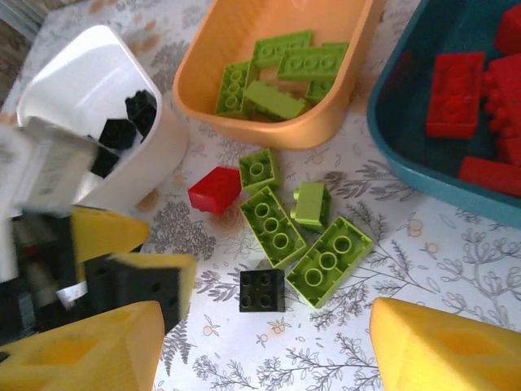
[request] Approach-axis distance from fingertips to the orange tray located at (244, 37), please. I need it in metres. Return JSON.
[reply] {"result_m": 0.332}
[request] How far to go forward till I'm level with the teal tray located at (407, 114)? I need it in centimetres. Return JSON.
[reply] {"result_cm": 19.6}
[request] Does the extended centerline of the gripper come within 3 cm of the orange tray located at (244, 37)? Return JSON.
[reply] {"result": false}
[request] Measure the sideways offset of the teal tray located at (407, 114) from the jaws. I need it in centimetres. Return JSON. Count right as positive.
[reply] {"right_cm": 12.0}
